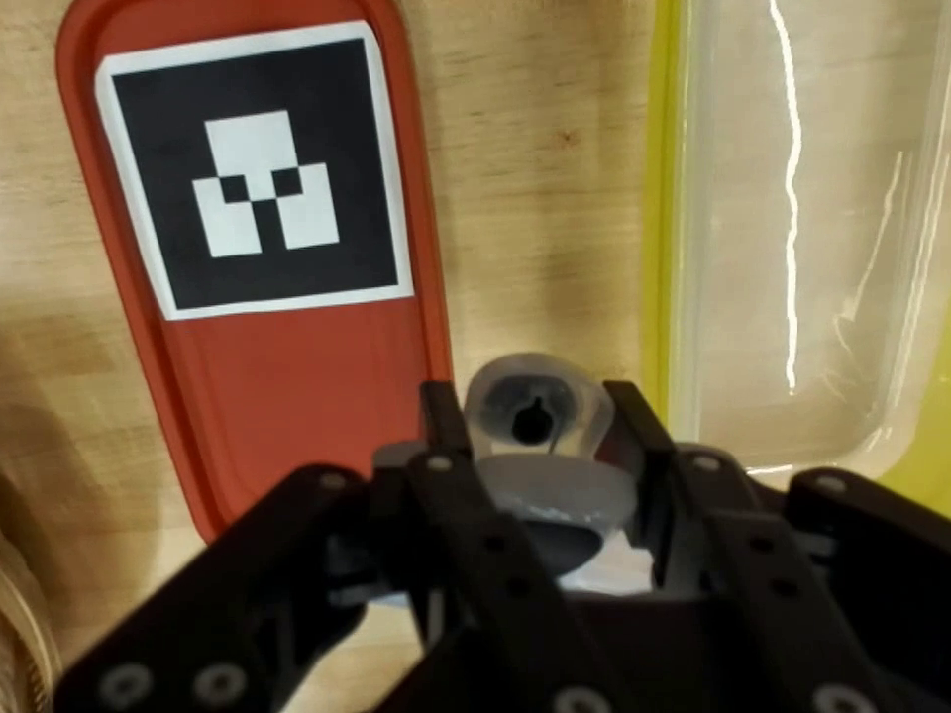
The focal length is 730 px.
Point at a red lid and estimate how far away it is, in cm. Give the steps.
Pixel: (284, 384)
Edges: (115, 278), (429, 190)
Size in pixels = sqrt((429 - 115)^2 + (278 - 190)^2) = 326 px
Real size ≈ 11.8 cm
Distance = focal length * real size / size in pixels = 730 * 11.8 / 326 = 26.4 cm
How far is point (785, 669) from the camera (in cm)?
7.4
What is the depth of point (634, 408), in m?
0.156
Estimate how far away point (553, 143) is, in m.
0.248
